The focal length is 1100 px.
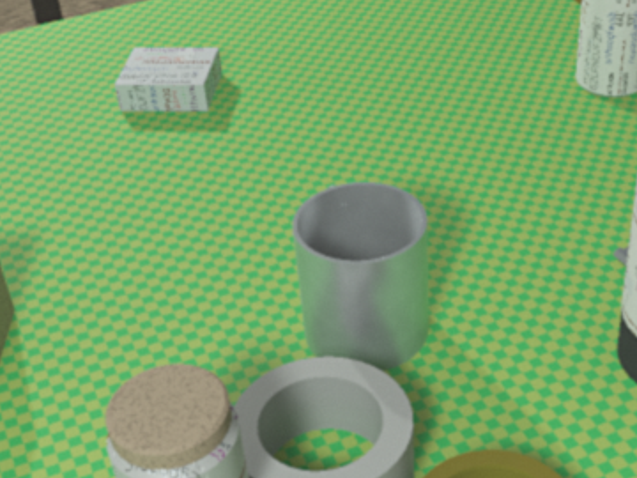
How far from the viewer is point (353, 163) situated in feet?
3.147

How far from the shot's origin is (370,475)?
0.625 metres

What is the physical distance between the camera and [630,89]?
100.4cm

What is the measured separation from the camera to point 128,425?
56.0 centimetres

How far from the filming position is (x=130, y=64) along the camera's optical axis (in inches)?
42.07

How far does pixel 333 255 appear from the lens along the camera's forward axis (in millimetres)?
797

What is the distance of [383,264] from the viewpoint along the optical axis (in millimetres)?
700

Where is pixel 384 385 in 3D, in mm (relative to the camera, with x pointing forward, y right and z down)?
(680, 41, 90)

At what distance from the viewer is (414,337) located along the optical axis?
2.481ft

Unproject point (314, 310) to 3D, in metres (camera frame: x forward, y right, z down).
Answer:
(0.743, -0.003, 0.048)
